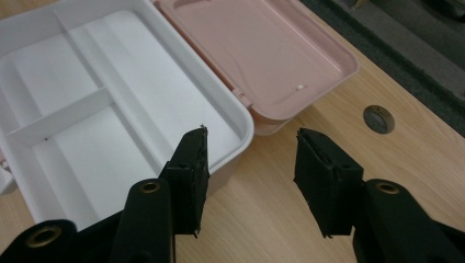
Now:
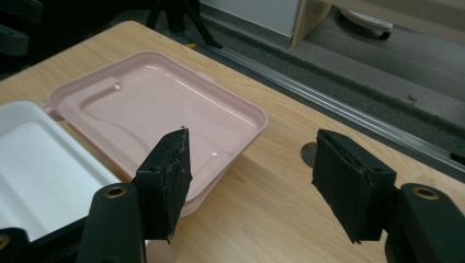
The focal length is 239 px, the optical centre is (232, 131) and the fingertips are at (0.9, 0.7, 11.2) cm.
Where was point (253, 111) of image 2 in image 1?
[343, 55]
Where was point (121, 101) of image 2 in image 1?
[211, 12]
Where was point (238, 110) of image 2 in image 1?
[327, 51]
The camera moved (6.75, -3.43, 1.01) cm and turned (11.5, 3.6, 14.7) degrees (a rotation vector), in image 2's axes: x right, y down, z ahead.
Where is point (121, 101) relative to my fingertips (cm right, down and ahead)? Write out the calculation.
In image 1: (211, 12)
Lens distortion: small
With the camera's turn undone = (211, 12) rotated by (-11.5, -3.6, -14.7) degrees = (176, 76)
Parallax in x = 176 − 121 = 55 px
Pixels from centre = 176 − 232 = -56 px
Depth = (focal length × move right − pixels from centre × move ahead) / parallax = (239 × 6.75 − (-56) × 1.01) / 55 = (1613.25 − (-56.56)) / 55 = 1669.81 / 55 = 30.4 cm
Right of the camera = (x − centre x) × depth / focal length = (121 − 232) × 30.4 / 239 = -14.1 cm
Down from the camera = (y − centre y) × depth / focal length = (101 − 131) × 30.4 / 239 = -3.8 cm
Offset = (right, down, depth) − fingertips = (-14.1, -3.8, 30.4) − (0.9, 0.7, 11.2) = (-15.0, -4.5, 19.2) cm
Between the fingers? no
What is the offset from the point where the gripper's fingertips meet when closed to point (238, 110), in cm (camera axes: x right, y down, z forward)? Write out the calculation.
In image 1: (327, 51)
Lens distortion: small
With the camera's turn undone = (327, 51) rotated by (-11.5, -3.6, -14.7) degrees = (290, 84)
Parallax in x = 290 − 238 = 52 px
Pixels from centre = 290 − 232 = 58 px
Depth = (focal length × move right − pixels from centre × move ahead) / parallax = (239 × 6.75 − 58 × 1.01) / 52 = (1613.25 − 58.58) / 52 = 1554.67 / 52 = 29.9 cm
Right of the camera = (x − centre x) × depth / focal length = (238 − 232) × 29.9 / 239 = 0.8 cm
Down from the camera = (y − centre y) × depth / focal length = (110 − 131) × 29.9 / 239 = -2.6 cm
Offset = (right, down, depth) − fingertips = (0.8, -2.6, 29.9) − (0.9, 0.7, 11.2) = (-0.1, -3.3, 18.7) cm
Between the fingers? no
